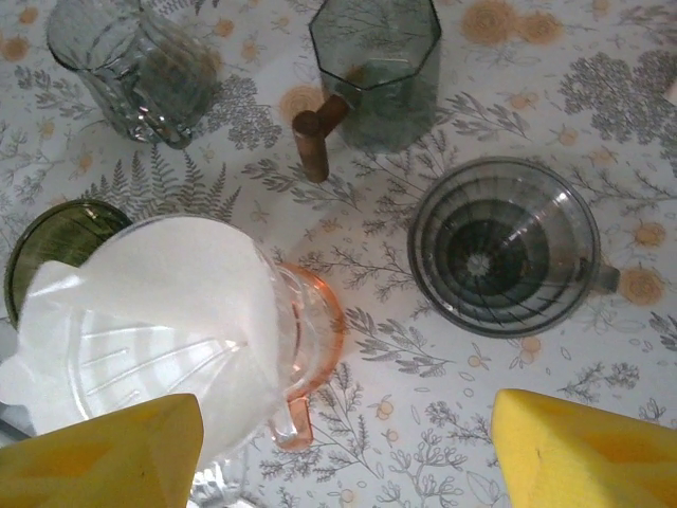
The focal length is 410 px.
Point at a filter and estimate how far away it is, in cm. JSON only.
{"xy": [149, 307], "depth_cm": 19.1}
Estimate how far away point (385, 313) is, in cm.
32.0
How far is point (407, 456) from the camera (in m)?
0.300
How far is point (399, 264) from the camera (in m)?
0.324
